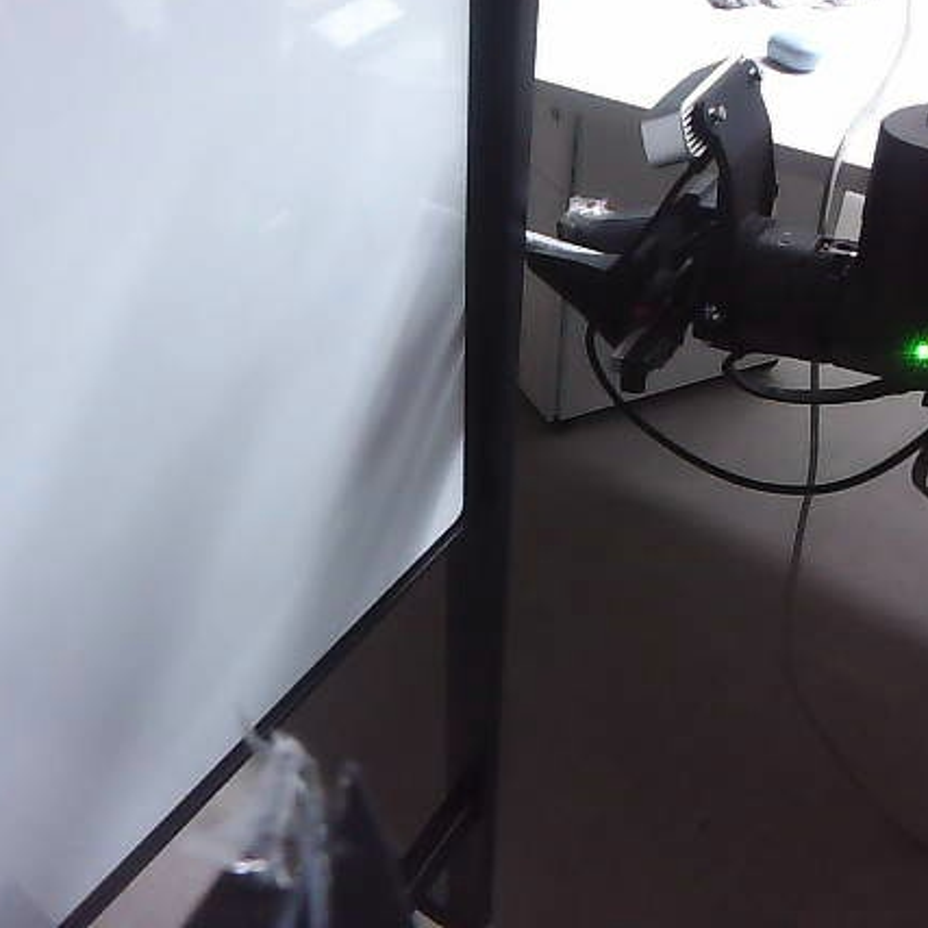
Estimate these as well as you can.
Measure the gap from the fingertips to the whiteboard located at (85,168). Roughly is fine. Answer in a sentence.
Measured at the fingertips, my distance to the whiteboard is 25 centimeters.
